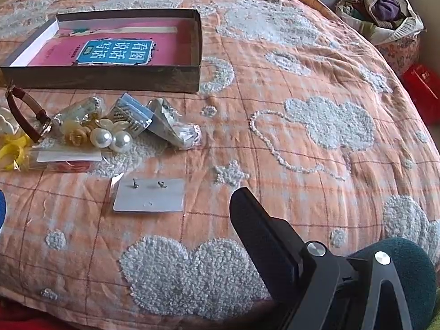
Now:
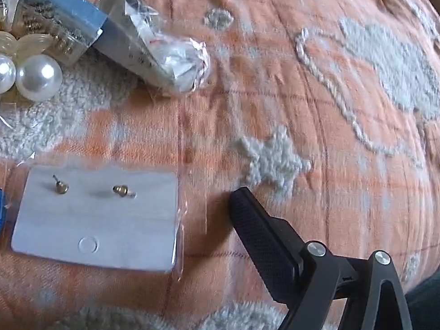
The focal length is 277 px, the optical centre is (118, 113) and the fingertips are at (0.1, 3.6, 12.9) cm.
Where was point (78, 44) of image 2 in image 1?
[141, 126]
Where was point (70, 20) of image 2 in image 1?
[137, 115]
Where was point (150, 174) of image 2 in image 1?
[173, 179]
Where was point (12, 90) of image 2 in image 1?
[108, 146]
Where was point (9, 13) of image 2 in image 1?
[101, 107]
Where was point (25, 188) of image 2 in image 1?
[118, 187]
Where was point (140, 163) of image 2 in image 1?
[168, 177]
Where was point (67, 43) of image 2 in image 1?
[135, 126]
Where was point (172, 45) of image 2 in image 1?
[183, 127]
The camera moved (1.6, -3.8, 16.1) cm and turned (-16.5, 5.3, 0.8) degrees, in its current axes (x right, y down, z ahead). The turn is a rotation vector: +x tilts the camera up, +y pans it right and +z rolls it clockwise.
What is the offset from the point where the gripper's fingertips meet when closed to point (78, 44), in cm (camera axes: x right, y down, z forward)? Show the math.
In image 1: (141, 126)
Lens distortion: small
With the camera's turn undone = (141, 126) rotated by (16.5, -5.3, -0.8) degrees = (115, 45)
Parallax in x = 115 − 78 = 37 px
Pixels from centre = 115 − 118 = -3 px
Depth = (focal length × move right − pixels from centre × move ahead) ÷ parallax = (277 × 1.6 − (-3) × 16.1) ÷ 37 = (443.2 − (-48.3)) ÷ 37 = 491.5 ÷ 37 = 13.3 cm
Right of the camera = (x − centre x) × depth ÷ focal length = (78 − 118) × 13.3 ÷ 277 = -1.9 cm
Down from the camera = (y − centre y) × depth ÷ focal length = (44 − 113) × 13.3 ÷ 277 = -3.3 cm
From the fingertips = (right, down, depth) − fingertips = (-1.9, -3.3, 13.3) − (0.1, 3.6, 12.9) = (-2.0, -6.9, 0.4) cm
Is that point where the fingertips would close? no
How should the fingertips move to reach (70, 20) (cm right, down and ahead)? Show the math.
In image 1: (137, 115)
Lens distortion: small
With the camera's turn undone = (137, 115) rotated by (16.5, -5.3, -0.8) degrees = (111, 33)
Parallax in x = 111 − 70 = 41 px
Pixels from centre = 111 − 118 = -7 px
Depth = (focal length × move right − pixels from centre × move ahead) ÷ parallax = (277 × 1.6 − (-7) × 16.1) ÷ 41 = (443.2 − (-112.7)) ÷ 41 = 555.9 ÷ 41 = 13.6 cm
Right of the camera ≈ -2.5 cm
Down from the camera ≈ -4.8 cm
From the fingertips = (right, down, depth) − fingertips = (-2.5, -4.8, 13.6) − (0.1, 3.6, 12.9) = (-2.6, -8.4, 0.7) cm
Is that point where the fingertips would close? no
